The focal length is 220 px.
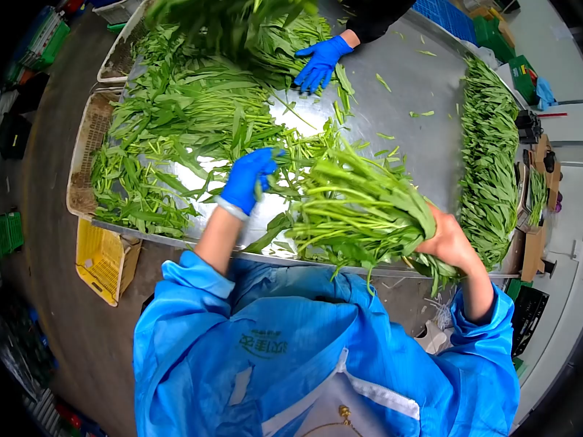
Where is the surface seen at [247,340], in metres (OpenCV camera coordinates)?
(-0.052, 0.138, 0.225)

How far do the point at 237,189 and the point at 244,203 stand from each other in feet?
0.087

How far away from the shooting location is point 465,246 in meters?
0.270

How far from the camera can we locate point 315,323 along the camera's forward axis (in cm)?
24.8

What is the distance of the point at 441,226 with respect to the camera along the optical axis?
11.25 inches

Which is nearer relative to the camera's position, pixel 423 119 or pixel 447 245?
pixel 447 245

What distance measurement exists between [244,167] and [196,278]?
0.199m

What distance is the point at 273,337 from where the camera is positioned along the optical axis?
0.233 metres

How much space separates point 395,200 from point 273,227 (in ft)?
1.173

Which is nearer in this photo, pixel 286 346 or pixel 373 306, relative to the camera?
pixel 286 346

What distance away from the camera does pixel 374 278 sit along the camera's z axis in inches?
61.11

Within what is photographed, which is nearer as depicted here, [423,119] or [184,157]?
[184,157]

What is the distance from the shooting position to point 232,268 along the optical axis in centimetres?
62.9

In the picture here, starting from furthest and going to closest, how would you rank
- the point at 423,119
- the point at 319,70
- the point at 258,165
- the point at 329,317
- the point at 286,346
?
1. the point at 423,119
2. the point at 319,70
3. the point at 258,165
4. the point at 329,317
5. the point at 286,346

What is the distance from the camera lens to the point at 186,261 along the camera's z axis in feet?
1.109

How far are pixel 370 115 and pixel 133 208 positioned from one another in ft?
2.416

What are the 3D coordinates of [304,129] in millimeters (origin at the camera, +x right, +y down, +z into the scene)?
(31, -243, 573)

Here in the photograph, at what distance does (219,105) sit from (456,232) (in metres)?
0.550

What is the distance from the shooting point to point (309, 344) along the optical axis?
0.225 metres

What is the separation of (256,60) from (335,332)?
59.0 cm

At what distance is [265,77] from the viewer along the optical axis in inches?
20.17

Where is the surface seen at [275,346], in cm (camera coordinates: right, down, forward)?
(-2.1, 14.2, 22.1)

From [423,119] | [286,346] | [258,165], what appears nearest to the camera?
[286,346]
